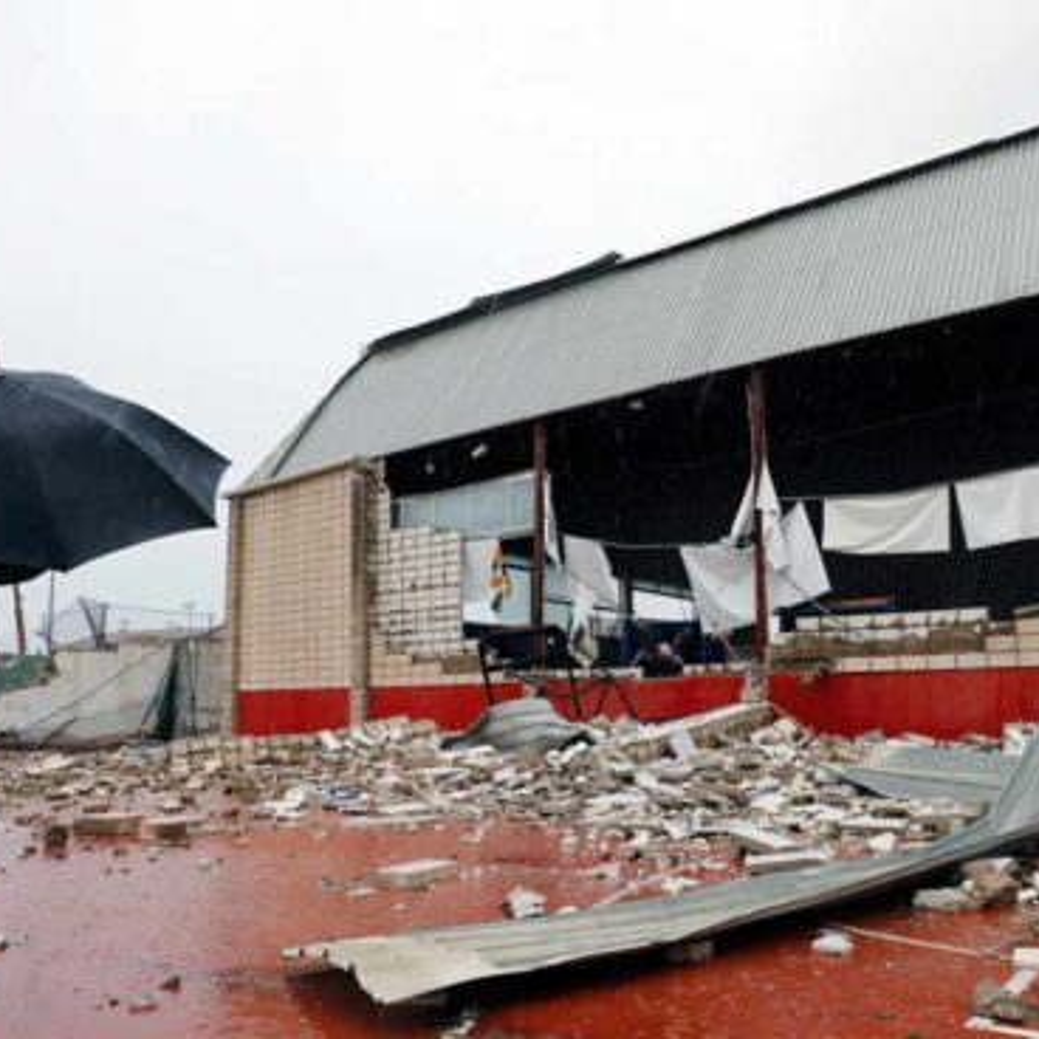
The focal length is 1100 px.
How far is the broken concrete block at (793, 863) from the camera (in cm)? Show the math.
Edges: (743, 866), (831, 855)
Real span ≈ 36.0 cm
Span in the image = √((831 - 743)² + (866 - 855)²) = 89 px
Distance from the camera = focal length × real span / span in the image = 1100 × 36.0 / 89 = 444.9 cm
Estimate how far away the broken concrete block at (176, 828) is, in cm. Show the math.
Edges: (144, 825), (199, 825)
Real span ≈ 32.4 cm
Span in the image = 199 - 144 = 55 px
Distance from the camera = focal length × real span / span in the image = 1100 × 32.4 / 55 = 648.0 cm
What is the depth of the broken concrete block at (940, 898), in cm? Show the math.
Edges: (911, 900), (969, 900)
Real span ≈ 20.3 cm
Span in the image = 969 - 911 = 58 px
Distance from the camera = focal length × real span / span in the image = 1100 × 20.3 / 58 = 385.0 cm
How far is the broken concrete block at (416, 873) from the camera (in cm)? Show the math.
Edges: (376, 881), (458, 865)
Real span ≈ 35.9 cm
Span in the image = √((458 - 376)² + (881 - 865)²) = 84 px
Distance from the camera = focal length × real span / span in the image = 1100 × 35.9 / 84 = 470.1 cm
